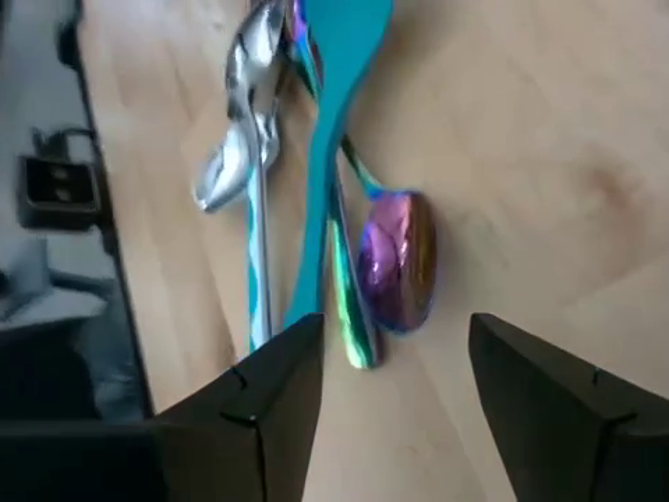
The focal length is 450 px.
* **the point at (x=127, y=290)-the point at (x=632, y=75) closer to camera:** the point at (x=632, y=75)
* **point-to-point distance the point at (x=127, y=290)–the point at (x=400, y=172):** 229 mm
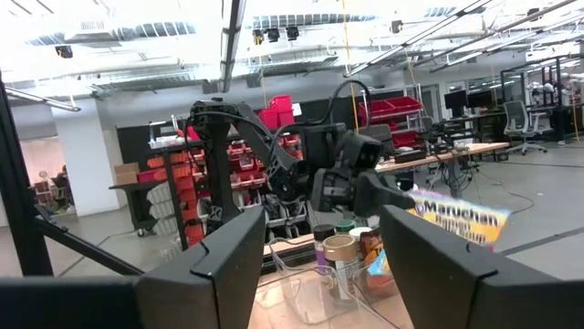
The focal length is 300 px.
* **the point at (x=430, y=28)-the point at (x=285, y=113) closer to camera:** the point at (x=285, y=113)
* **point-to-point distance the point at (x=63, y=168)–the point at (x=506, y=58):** 7987 mm
